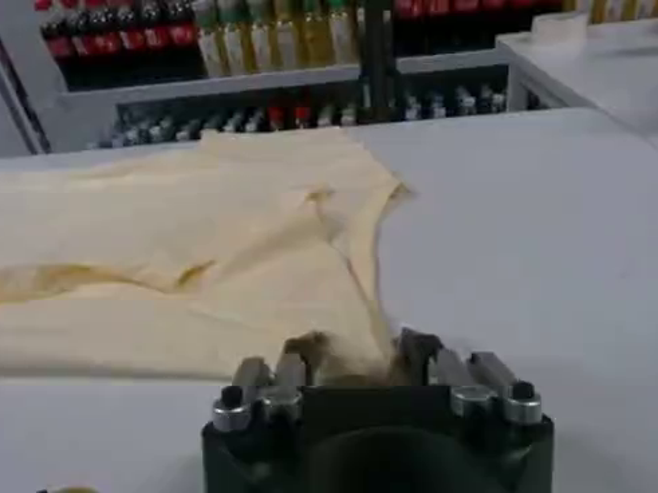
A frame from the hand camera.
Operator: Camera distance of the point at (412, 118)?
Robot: Approx. 1.257 meters.
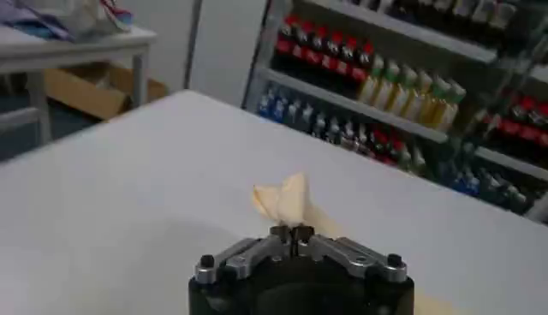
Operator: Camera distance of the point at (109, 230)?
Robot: Approx. 0.266 meters.
